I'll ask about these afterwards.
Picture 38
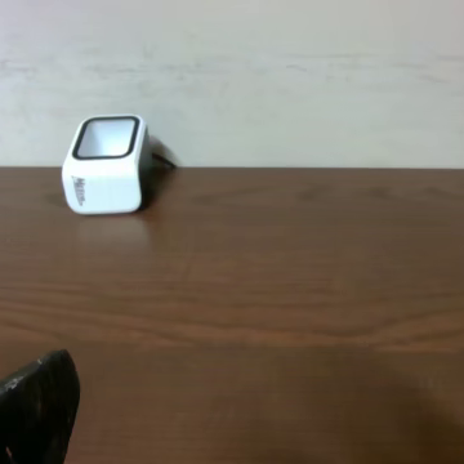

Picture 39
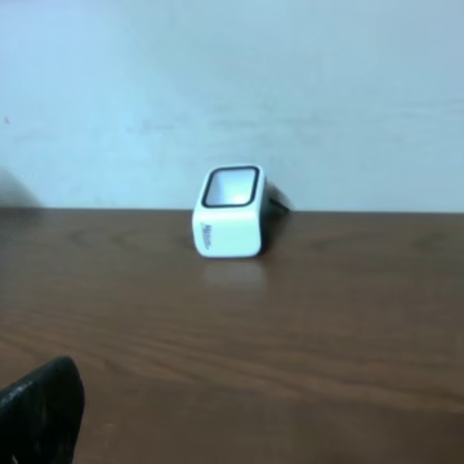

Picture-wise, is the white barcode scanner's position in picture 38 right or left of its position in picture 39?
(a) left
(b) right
a
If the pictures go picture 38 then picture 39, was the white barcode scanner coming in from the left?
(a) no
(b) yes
b
